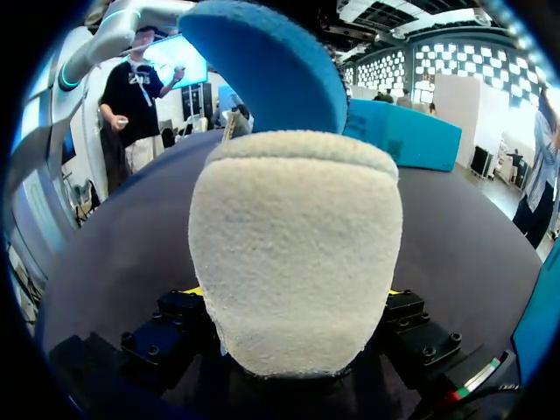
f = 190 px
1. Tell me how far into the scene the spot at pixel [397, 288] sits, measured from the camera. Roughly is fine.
5 inches.
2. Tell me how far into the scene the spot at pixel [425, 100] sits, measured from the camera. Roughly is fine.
146 inches.
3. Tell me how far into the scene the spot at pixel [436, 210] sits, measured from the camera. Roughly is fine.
9 inches.
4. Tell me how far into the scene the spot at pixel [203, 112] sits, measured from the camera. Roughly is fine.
150 inches.
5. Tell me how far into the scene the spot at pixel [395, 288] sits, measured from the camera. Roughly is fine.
5 inches.
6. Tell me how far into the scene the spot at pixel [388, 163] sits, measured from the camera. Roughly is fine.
2 inches.
